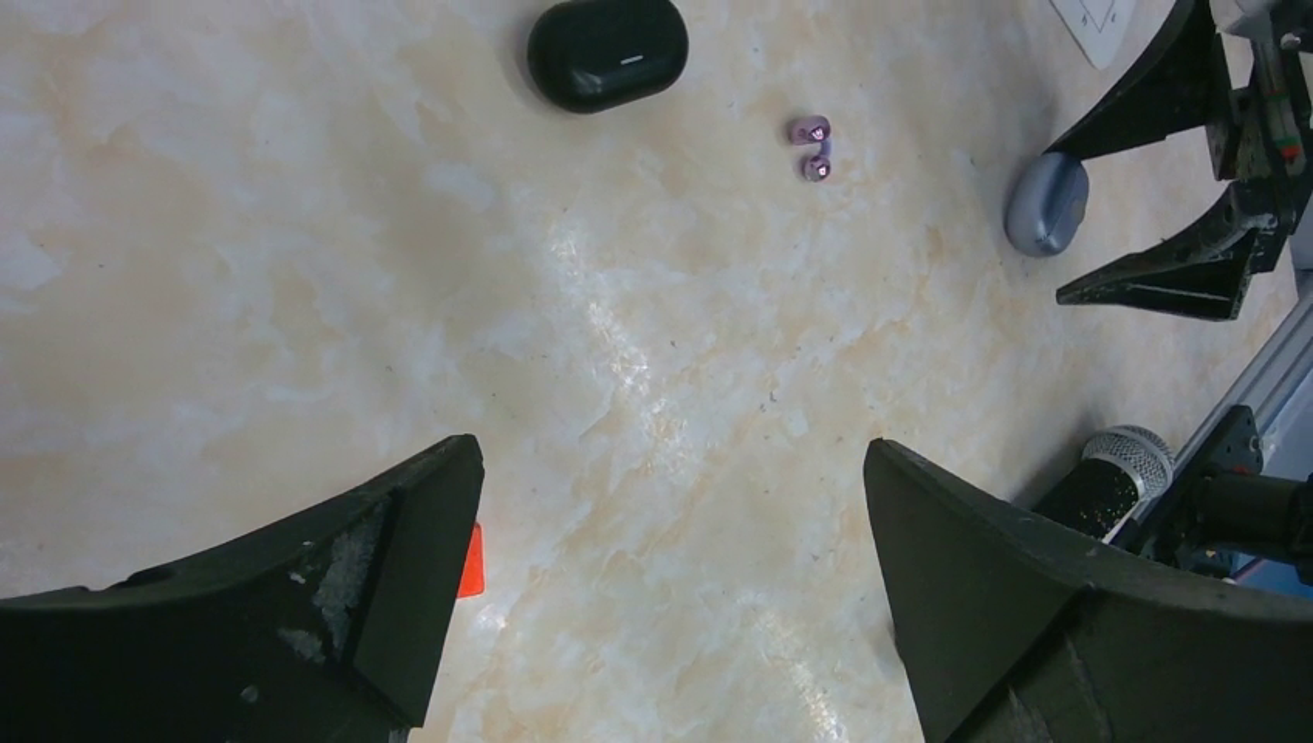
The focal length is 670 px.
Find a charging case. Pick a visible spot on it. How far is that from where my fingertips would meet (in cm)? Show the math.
Where the fingertips would meet: at (667, 458), depth ≈ 14.9 cm
Charging case: at (609, 45), depth ≈ 24.5 cm
Ahead = object depth − fingertip depth = 24.5 − 14.9 = 9.6 cm
Right of the fingertips ≈ -2.1 cm
Down from the fingertips ≈ -13.9 cm
Straight-line distance = √(ahead² + right² + down²) = √(9.6² + (-2.1)² + (-13.9)²) = 17.0 cm
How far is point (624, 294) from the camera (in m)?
0.281
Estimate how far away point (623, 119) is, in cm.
27.5
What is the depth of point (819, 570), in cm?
34.6
